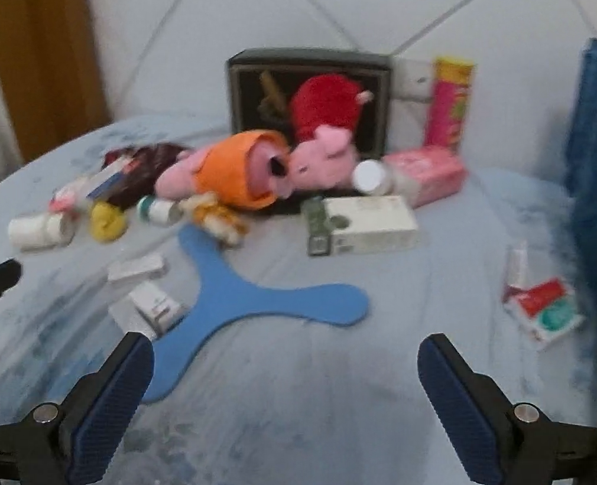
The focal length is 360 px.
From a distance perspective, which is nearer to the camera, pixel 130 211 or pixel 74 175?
pixel 130 211

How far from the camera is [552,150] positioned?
0.586 m

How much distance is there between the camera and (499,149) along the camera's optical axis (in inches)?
25.05

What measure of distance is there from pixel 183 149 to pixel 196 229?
9.94 inches

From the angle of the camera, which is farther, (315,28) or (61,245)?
(315,28)

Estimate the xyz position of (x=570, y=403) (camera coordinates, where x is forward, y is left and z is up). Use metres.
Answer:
(0.266, -0.275, -0.164)

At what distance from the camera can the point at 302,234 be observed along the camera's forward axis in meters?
0.481

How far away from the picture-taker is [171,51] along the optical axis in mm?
750

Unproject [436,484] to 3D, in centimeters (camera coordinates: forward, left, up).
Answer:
(23.2, -11.3, -19.5)

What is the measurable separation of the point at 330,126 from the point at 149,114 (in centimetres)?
60.8

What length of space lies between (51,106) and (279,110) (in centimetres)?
71.9

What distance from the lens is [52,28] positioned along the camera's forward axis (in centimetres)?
65.3

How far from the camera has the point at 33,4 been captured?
600 mm

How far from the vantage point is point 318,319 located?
36.7cm

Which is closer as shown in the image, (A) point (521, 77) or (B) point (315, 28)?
(A) point (521, 77)

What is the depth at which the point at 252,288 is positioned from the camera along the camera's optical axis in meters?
0.396

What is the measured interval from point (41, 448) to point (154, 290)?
1.067ft
